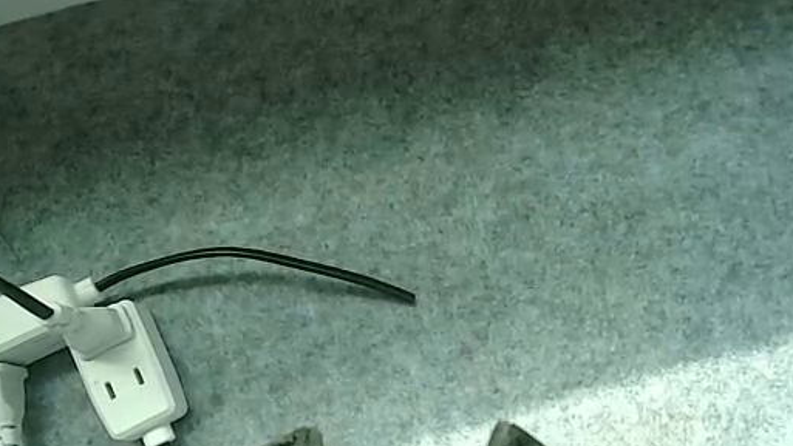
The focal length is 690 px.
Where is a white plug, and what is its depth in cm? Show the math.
Pixel: (132, 383)
Endpoints: (89, 393), (170, 358)
Size in pixels = √((170 − 89)² + (393 − 358)²) = 88 px
True size ≈ 3.2 cm
Depth = focal length × true size / size in pixels = 690 × 3.2 / 88 = 25.1 cm
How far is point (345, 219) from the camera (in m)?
0.290
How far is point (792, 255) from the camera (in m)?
0.277
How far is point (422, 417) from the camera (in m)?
0.271
